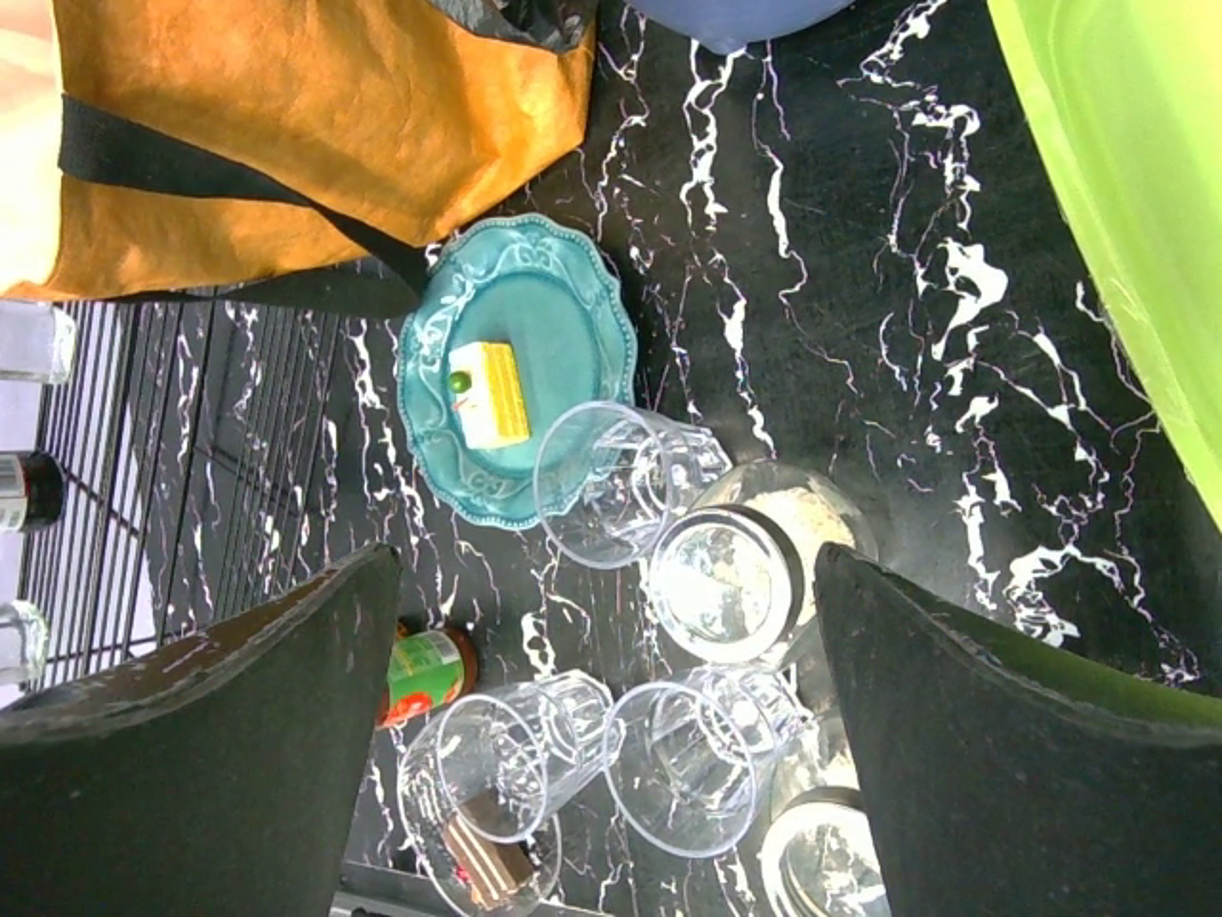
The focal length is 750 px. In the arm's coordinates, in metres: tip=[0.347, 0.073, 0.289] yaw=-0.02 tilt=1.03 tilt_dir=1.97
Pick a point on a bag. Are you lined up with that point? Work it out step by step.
Bag: at (367, 125)
Where the gripper would land if lowered vertically: (920, 514)
Offset right in the image ≈ -0.260 m
Offset up in the image ≈ 0.219 m
Image right, in the arm's axes = (cos(yaw), sin(yaw)) = (cos(-0.02), sin(-0.02)) = (1.000, -0.020)
Image up, in the arm's axes = (-sin(yaw), cos(yaw)) = (0.020, 1.000)
Move = offset right × image right + offset up × image up = -0.260 × (1.000, -0.020) + 0.219 × (0.020, 1.000) = (-0.256, 0.224) m
Target = tip + move = (0.347, 0.073) + (-0.256, 0.224) = (0.091, 0.297) m
Length of the move = √((-0.256)² + 0.224²) = 0.340 m
Lined up (within 0.02 m)? 0.340 ≥ 0.02, so no
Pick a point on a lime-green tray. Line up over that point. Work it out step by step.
Lime-green tray: at (1117, 77)
Where the gripper would land if lowered vertically: (920, 514)
Offset right in the image ≈ 0.088 m
Offset up in the image ≈ 0.192 m
Image right, in the arm's axes = (cos(yaw), sin(yaw)) = (cos(-0.02), sin(-0.02)) = (1.000, -0.020)
Image up, in the arm's axes = (-sin(yaw), cos(yaw)) = (0.020, 1.000)
Move = offset right × image right + offset up × image up = 0.088 × (1.000, -0.020) + 0.192 × (0.020, 1.000) = (0.092, 0.190) m
Target = tip + move = (0.347, 0.073) + (0.092, 0.190) = (0.439, 0.263) m
Length of the move = √(0.092² + 0.190²) = 0.211 m
Lined up before the move (within 0.02 m)? 0.211 ≥ 0.02, so no
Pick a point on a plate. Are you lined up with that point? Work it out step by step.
Plate: at (524, 281)
Where the gripper would land if lowered vertically: (920, 514)
Offset right in the image ≈ -0.243 m
Offset up in the image ≈ 0.152 m
Image right, in the arm's axes = (cos(yaw), sin(yaw)) = (cos(-0.02), sin(-0.02)) = (1.000, -0.020)
Image up, in the arm's axes = (-sin(yaw), cos(yaw)) = (0.020, 1.000)
Move = offset right × image right + offset up × image up = -0.243 × (1.000, -0.020) + 0.152 × (0.020, 1.000) = (-0.240, 0.157) m
Target = tip + move = (0.347, 0.073) + (-0.240, 0.157) = (0.107, 0.230) m
Length of the move = √((-0.240)² + 0.157²) = 0.287 m
Lined up (within 0.02 m)? 0.287 ≥ 0.02, so no
